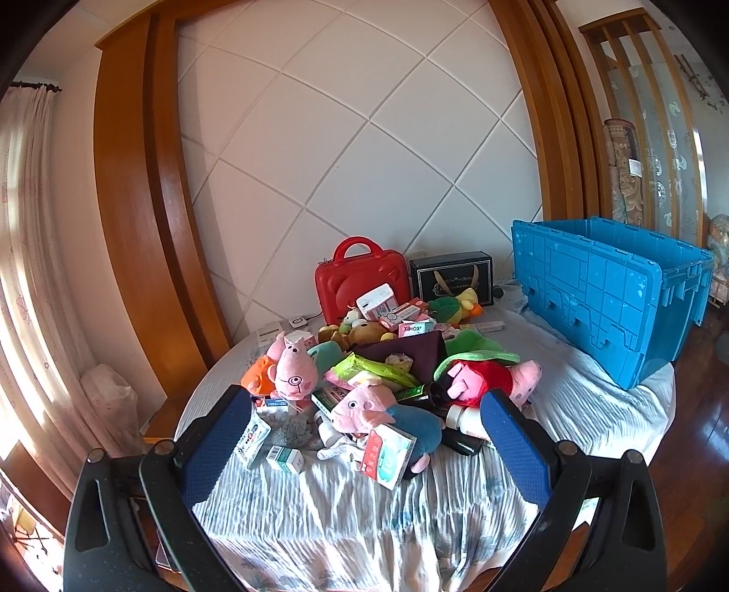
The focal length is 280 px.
> Which of the spot at pixel 471,358 and the spot at pixel 480,200 is the camera farther from?
(a) the spot at pixel 471,358
(b) the spot at pixel 480,200
(b) the spot at pixel 480,200
> Which of the spot at pixel 517,104 and the spot at pixel 167,453 is the camera farther from?
(a) the spot at pixel 517,104
(b) the spot at pixel 167,453
(a) the spot at pixel 517,104
> Which of the spot at pixel 310,341 and the spot at pixel 410,209 is the camera farther from?
(a) the spot at pixel 310,341
(b) the spot at pixel 410,209
(b) the spot at pixel 410,209
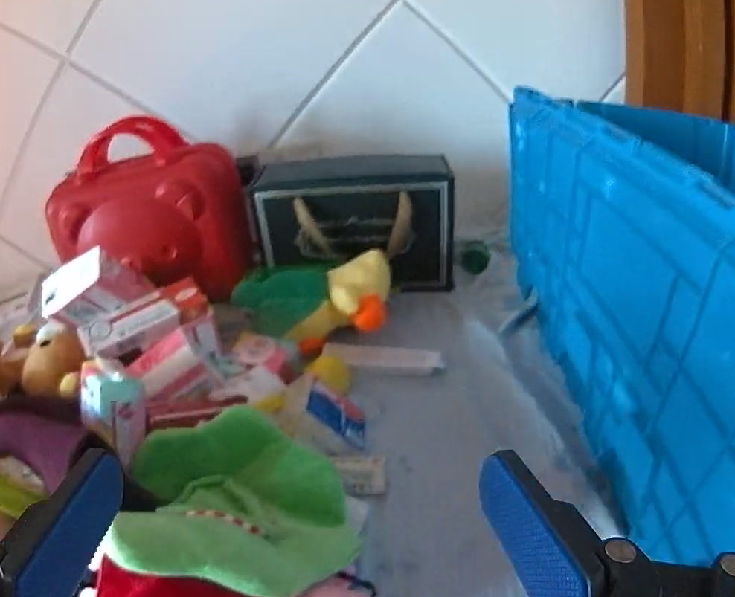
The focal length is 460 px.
> Which of the spot at pixel 660,308 and the spot at pixel 39,183 is the camera farther from?
(a) the spot at pixel 39,183
(b) the spot at pixel 660,308
(a) the spot at pixel 39,183
> Which of the spot at pixel 255,185 and the spot at pixel 402,149 is the camera farther from?
(a) the spot at pixel 402,149
(b) the spot at pixel 255,185
(a) the spot at pixel 402,149
> Which of the spot at pixel 406,4 and the spot at pixel 339,557 is the camera farther from?
(a) the spot at pixel 339,557
(b) the spot at pixel 406,4
(b) the spot at pixel 406,4
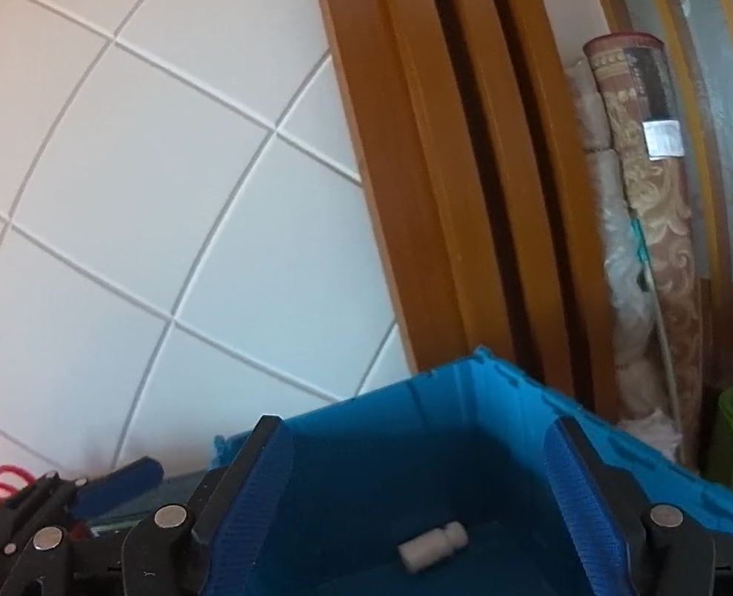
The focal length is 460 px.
> Which of the spot at pixel 688,254 and the spot at pixel 300,510 is the camera farther from?
(a) the spot at pixel 300,510
(b) the spot at pixel 688,254
(b) the spot at pixel 688,254
> Which of the spot at pixel 600,271 and the spot at pixel 70,355 is the camera farther from?
(a) the spot at pixel 70,355
(b) the spot at pixel 600,271
(b) the spot at pixel 600,271
> Which of the spot at pixel 253,92 and the spot at pixel 657,333 is the camera farther from?
(a) the spot at pixel 657,333
(b) the spot at pixel 253,92
(a) the spot at pixel 657,333
